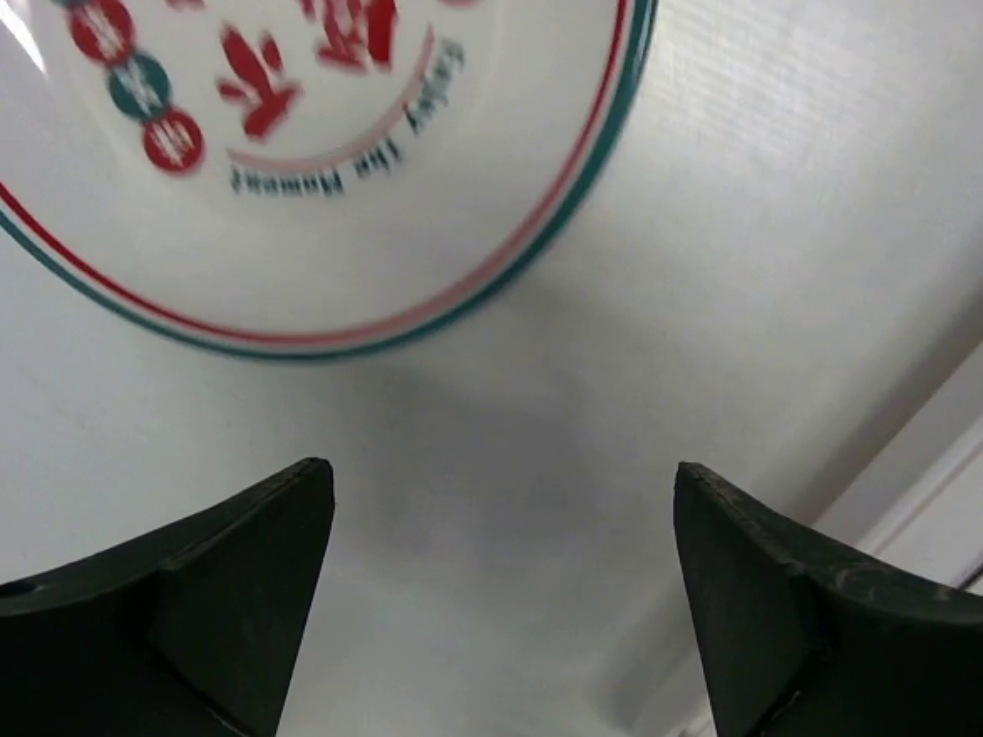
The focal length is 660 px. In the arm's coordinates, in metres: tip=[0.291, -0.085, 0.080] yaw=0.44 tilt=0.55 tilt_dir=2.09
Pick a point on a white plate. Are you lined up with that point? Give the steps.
White plate: pixel (292, 176)
Spot straight below the gripper: (519, 383)
Offset right in the picture ≈ -0.065 m
Offset up in the picture ≈ 0.065 m
Picture right, in the arm's axes = (cos(yaw), sin(yaw)) = (cos(0.44), sin(0.44)) = (0.905, 0.426)
Picture up, in the arm's axes = (-sin(yaw), cos(yaw)) = (-0.426, 0.905)
Move = offset right × picture right + offset up × picture up = -0.065 × (0.905, 0.426) + 0.065 × (-0.426, 0.905) = (-0.087, 0.031) m
Goal = tip + move = (0.291, -0.085) + (-0.087, 0.031) = (0.204, -0.054) m
Distance to move = √((-0.087)² + 0.031²) = 0.092 m
Lined up (within 0.02 m)? 0.092 ≥ 0.02, so no
